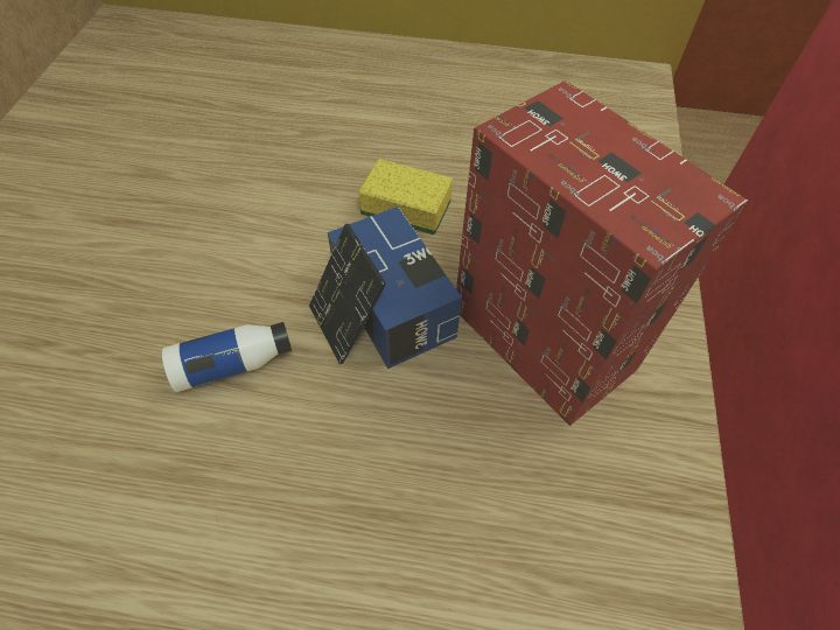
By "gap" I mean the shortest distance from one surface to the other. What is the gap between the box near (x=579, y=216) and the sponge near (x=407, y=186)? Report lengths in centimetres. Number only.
9.3
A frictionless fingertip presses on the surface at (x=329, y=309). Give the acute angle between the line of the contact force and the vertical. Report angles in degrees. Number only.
63
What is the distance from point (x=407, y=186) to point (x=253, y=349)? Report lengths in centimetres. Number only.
25.6
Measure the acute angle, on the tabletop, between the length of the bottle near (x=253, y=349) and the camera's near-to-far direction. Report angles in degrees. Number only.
69
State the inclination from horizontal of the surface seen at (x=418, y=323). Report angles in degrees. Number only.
89
